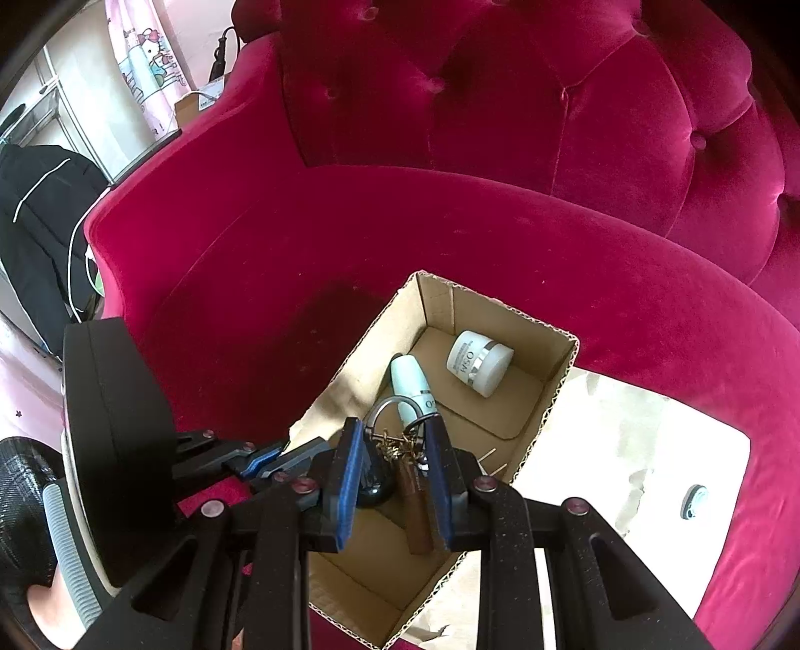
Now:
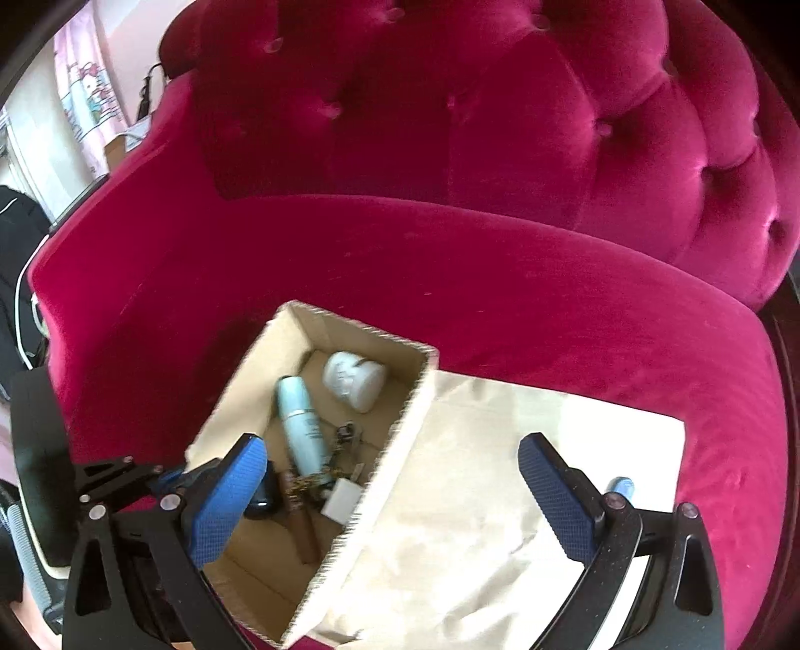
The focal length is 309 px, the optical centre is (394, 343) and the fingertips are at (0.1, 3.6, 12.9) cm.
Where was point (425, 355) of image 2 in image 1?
[573, 343]
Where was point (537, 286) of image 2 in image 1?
[640, 290]
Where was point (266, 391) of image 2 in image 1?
[379, 368]
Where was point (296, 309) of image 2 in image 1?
[424, 280]
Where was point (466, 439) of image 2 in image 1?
[579, 432]
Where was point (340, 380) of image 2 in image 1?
[467, 361]
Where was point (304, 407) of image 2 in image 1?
[423, 388]
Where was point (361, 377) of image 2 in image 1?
[491, 360]
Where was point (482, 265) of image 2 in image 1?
[592, 261]
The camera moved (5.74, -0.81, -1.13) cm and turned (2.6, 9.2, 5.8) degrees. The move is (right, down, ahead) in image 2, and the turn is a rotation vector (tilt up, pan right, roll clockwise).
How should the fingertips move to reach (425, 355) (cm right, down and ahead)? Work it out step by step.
In image 1: (573, 343)
Lens distortion: too large to triangulate
Depth by eye: about 18.4 cm
Right of the camera = (x - centre x) * depth / focal length = (425 - 394) * 18.4 / 309 = 1.8 cm
Down from the camera = (y - centre y) * depth / focal length = (355 - 343) * 18.4 / 309 = 0.7 cm
From the fingertips = (right, down, depth) - fingertips = (1.8, 0.7, 18.4) - (0.1, 3.6, 12.9) = (1.7, -2.9, 5.5) cm
Between the fingers? no
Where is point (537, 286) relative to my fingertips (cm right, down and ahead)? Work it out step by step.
In image 1: (640, 290)
Lens distortion: too large to triangulate
Depth by eye: about 28.9 cm
Right of the camera: about 14.6 cm
Down from the camera: about -5.8 cm
From the fingertips = (right, down, depth) - fingertips = (14.6, -5.8, 28.9) - (0.1, 3.6, 12.9) = (14.5, -9.4, 16.0) cm
Between the fingers? no
